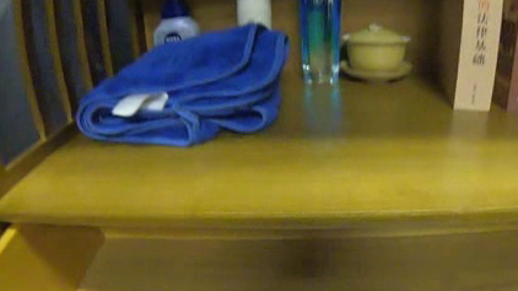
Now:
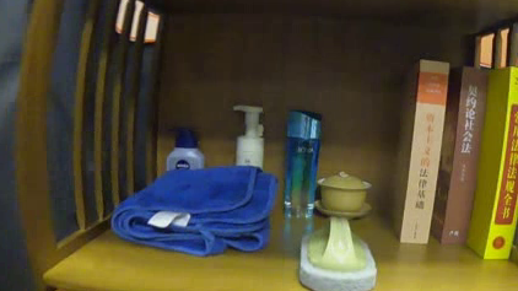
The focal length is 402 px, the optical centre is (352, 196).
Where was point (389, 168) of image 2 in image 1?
[434, 21]
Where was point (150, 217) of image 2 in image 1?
[115, 106]
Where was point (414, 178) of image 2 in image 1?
[469, 26]
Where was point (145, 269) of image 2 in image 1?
[115, 179]
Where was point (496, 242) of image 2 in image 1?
out of view
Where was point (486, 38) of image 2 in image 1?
out of view
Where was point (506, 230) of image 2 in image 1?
out of view
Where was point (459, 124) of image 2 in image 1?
out of view
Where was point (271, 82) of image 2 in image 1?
out of view
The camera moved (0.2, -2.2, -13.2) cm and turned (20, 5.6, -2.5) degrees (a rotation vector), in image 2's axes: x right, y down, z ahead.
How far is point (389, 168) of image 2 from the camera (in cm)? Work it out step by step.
Same point in image 1: (434, 21)
Lens distortion: too large to triangulate
Depth: about 70.4 cm
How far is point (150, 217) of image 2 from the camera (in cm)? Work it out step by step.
Same point in image 1: (115, 106)
Lens distortion: too large to triangulate
Depth: about 42.1 cm
